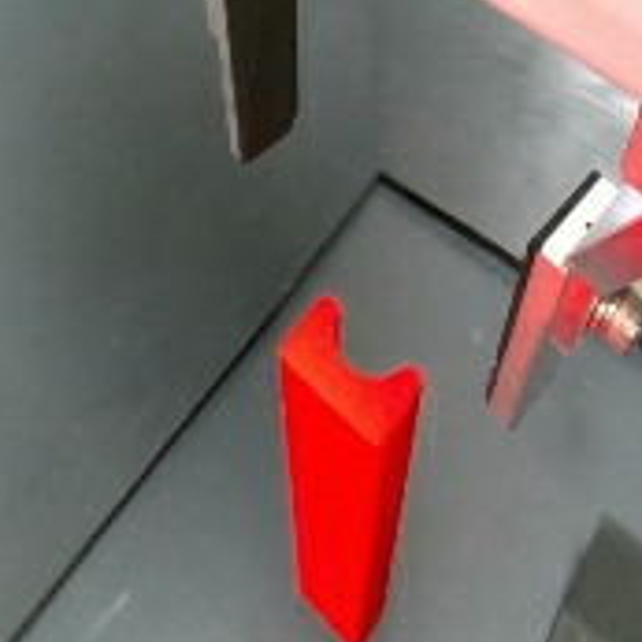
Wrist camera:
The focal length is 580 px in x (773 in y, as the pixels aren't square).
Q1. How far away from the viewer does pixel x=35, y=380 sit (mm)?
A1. 283

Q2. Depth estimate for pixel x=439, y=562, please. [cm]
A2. 29.5

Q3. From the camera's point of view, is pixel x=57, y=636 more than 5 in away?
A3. yes

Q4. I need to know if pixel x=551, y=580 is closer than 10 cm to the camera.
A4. no

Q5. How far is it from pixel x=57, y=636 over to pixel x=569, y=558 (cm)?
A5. 25.9

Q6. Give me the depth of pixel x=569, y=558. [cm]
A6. 29.4

